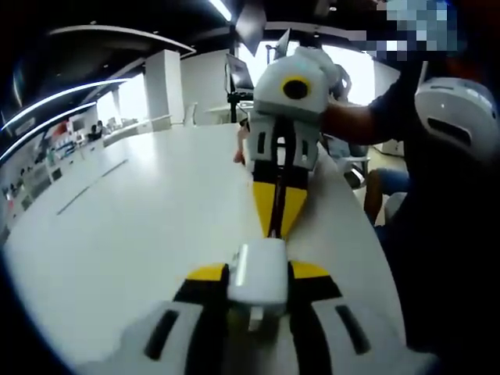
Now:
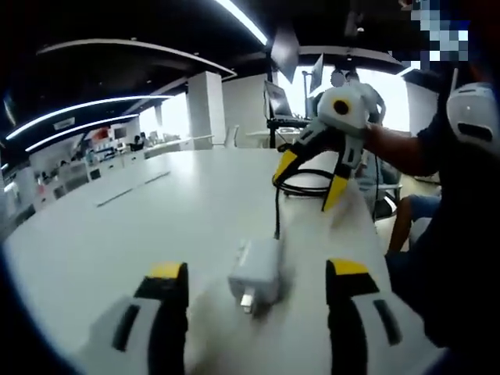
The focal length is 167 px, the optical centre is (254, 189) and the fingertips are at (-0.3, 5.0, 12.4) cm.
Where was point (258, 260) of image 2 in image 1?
[261, 275]
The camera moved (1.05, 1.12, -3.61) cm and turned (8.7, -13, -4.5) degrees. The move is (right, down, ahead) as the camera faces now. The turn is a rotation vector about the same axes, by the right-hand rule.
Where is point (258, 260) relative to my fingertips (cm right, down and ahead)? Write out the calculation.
In image 1: (261, 275)
Lens distortion: small
Corrected for the turn = (261, 275) rotated by (-8.7, 13, 4.5) degrees = (294, 316)
Parallax in y = 316 - 260 = 56 px
Pixels from centre = 316 - 189 = 127 px
Depth = (focal length * move down - pixels from centre * move ahead) / parallax = (167 * 1.12 - 127 * (-3.61)) / 56 = (187.04 - (-458.47)) / 56 = 645.51 / 56 = 11.5 cm
Right of the camera ~ 0.3 cm
Down from the camera ~ 5.1 cm
From the fingertips = (right, down, depth) - fingertips = (0.3, 5.1, 11.5) - (-0.3, 5.0, 12.4) = (0.6, 0.1, -0.9) cm
Would the fingertips close on that exact spot? yes
